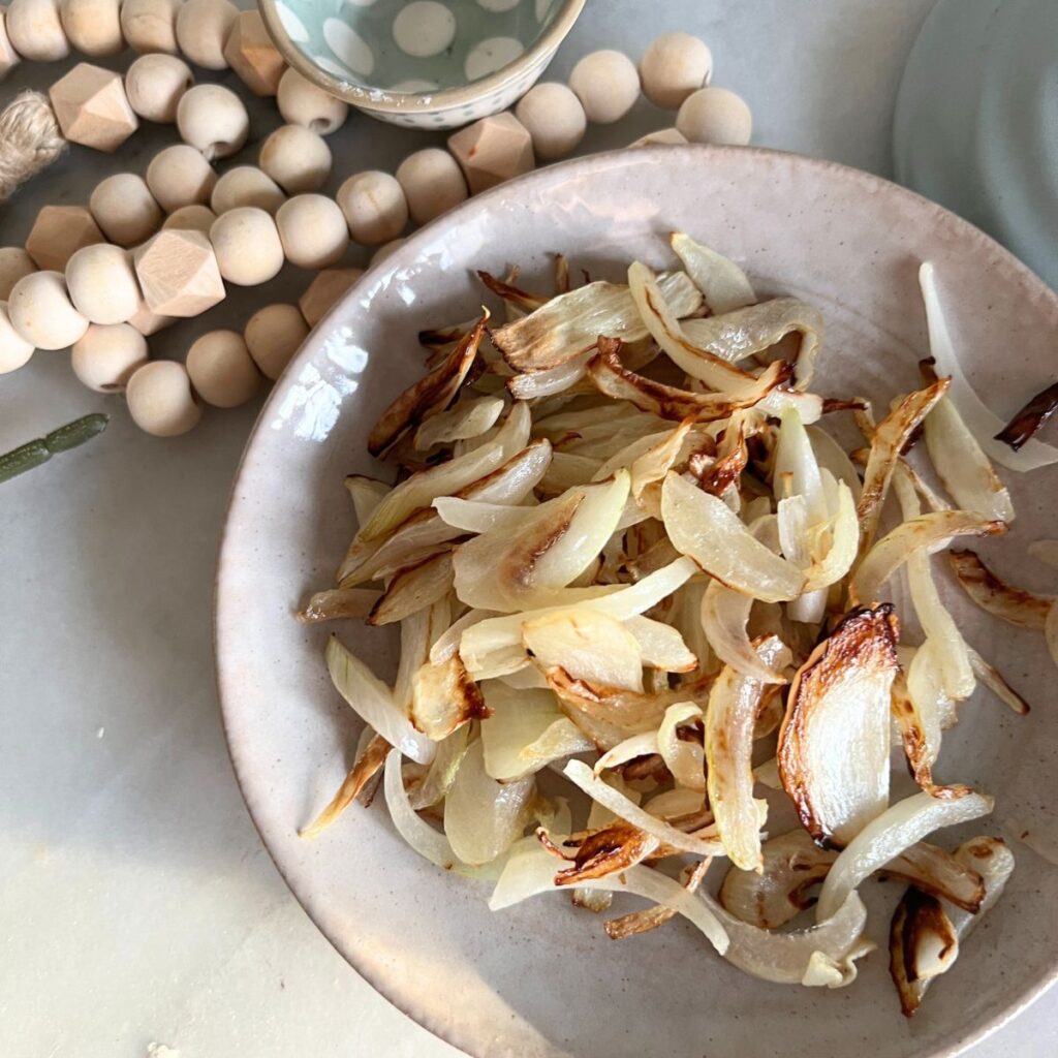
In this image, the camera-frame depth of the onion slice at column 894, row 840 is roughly 36 centimetres.
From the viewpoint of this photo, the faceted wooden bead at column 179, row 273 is 39 centimetres away.
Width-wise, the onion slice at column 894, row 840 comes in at 1 centimetre.
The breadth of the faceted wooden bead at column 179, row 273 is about 2 centimetres.
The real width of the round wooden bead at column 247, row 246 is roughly 2 centimetres.
